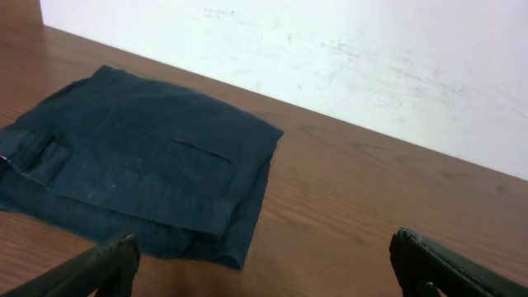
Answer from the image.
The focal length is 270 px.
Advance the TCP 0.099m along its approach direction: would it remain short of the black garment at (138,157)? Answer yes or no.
Yes
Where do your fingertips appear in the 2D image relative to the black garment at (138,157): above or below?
Below
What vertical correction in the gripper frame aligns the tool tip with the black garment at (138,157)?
Down 0.055m
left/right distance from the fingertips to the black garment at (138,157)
Left 0.129m
